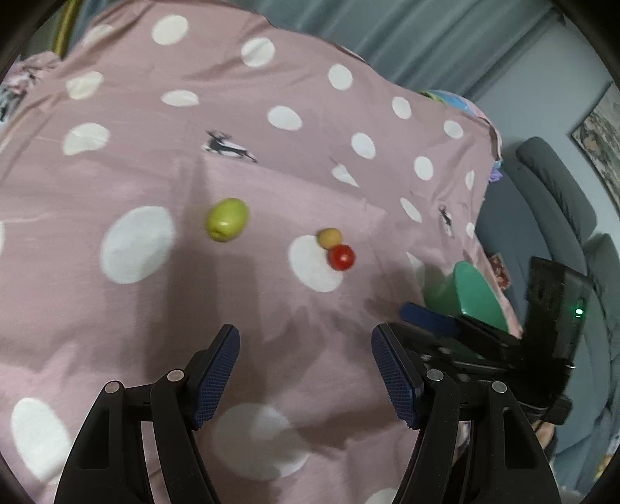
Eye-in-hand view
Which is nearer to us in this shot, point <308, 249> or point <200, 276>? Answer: Point <200, 276>.
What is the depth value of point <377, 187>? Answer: 17.7 inches.
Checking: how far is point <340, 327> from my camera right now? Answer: 9.2 inches.
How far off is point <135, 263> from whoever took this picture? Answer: 5.6 inches.
